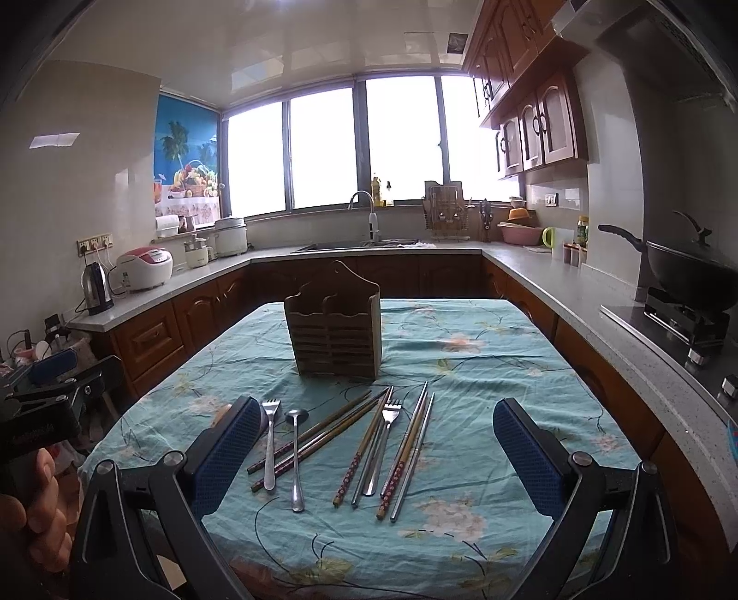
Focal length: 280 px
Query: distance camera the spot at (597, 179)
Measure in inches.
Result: 27.7 in
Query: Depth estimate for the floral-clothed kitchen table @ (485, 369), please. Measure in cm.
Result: 45.3 cm
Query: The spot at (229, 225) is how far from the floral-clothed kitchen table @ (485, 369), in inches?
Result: 81.4 in
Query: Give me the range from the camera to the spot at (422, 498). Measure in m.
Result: 0.240 m
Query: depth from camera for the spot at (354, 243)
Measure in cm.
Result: 196.5 cm
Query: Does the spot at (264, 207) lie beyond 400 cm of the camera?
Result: no
